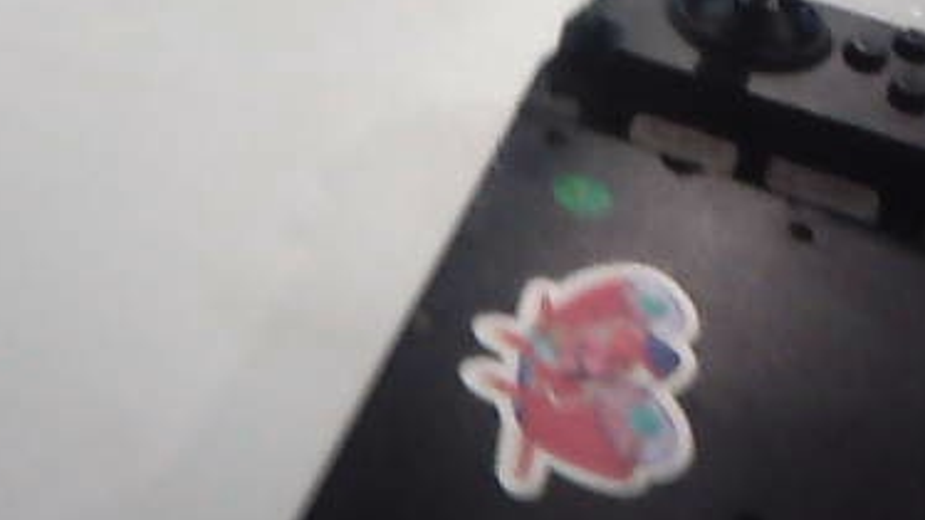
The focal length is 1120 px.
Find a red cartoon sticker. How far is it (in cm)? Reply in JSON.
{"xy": [589, 365], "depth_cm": 17.1}
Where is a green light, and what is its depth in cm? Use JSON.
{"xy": [584, 194], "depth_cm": 20.0}
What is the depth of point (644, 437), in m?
0.162
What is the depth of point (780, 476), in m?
0.161
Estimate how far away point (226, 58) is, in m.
0.246
